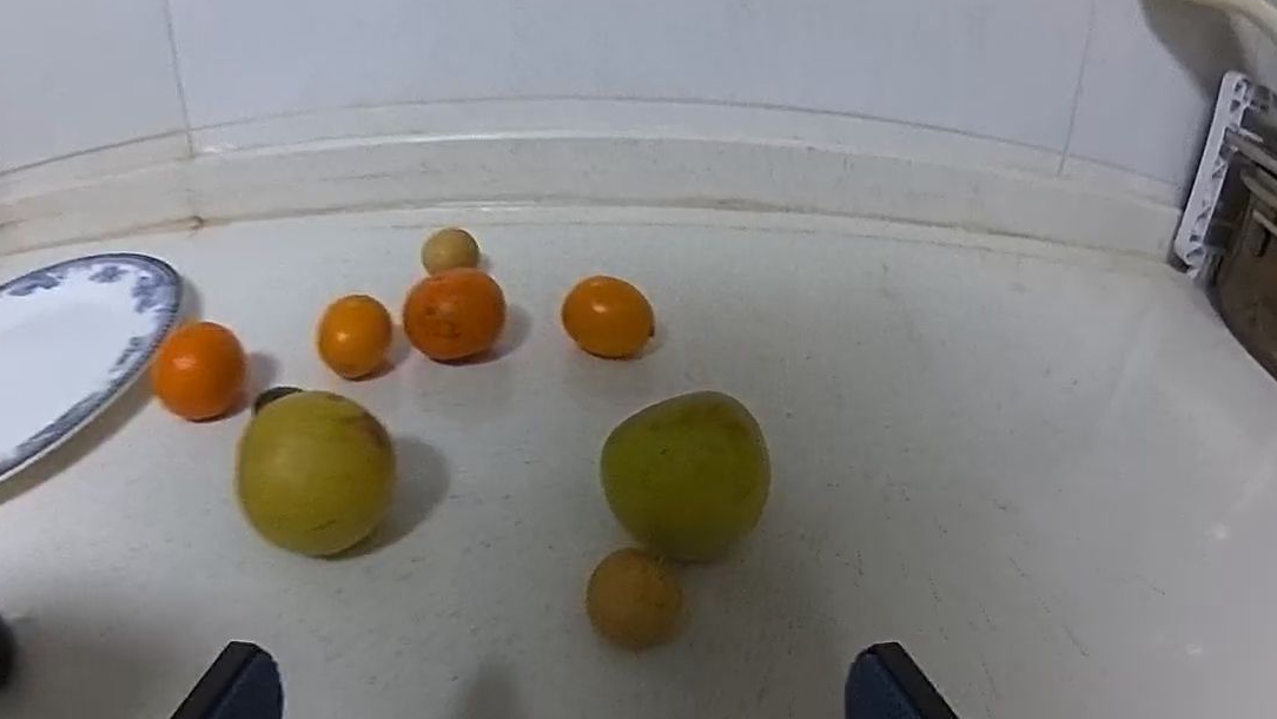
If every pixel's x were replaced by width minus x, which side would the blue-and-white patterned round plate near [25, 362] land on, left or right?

right

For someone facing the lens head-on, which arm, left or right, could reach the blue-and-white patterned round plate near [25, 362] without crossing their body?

right

